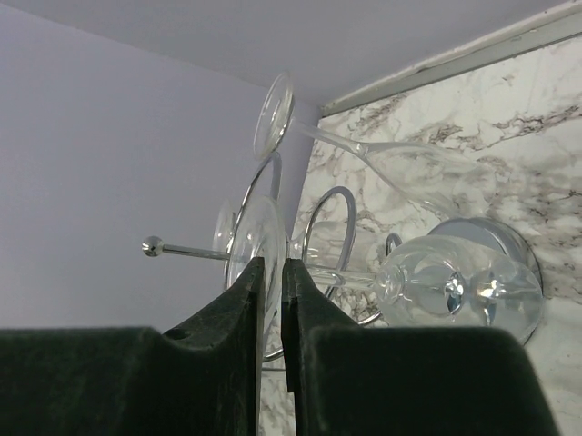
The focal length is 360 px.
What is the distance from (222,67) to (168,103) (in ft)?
0.440

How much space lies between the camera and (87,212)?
28.19 inches

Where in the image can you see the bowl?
[456,284]

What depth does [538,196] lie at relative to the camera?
315 mm

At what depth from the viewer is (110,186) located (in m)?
0.725

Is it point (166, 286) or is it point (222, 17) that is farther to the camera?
point (166, 286)

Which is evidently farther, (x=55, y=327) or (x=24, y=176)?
(x=55, y=327)

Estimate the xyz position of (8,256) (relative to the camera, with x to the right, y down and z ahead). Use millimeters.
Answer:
(-545, 71, 678)

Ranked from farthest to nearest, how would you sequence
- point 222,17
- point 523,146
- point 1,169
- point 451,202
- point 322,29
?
point 1,169
point 222,17
point 322,29
point 451,202
point 523,146

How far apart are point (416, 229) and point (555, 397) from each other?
0.735ft

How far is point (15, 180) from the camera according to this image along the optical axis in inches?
26.35

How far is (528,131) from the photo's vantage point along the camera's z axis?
33.7 centimetres

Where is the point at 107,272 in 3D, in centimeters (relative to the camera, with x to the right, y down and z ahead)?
(-38.5, 10.9, 74.0)

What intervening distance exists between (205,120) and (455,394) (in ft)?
2.635

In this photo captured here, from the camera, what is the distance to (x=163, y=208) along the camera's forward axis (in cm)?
76.4

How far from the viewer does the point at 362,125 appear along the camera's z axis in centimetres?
63.1

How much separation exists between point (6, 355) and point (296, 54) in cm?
62.8

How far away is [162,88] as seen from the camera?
738mm
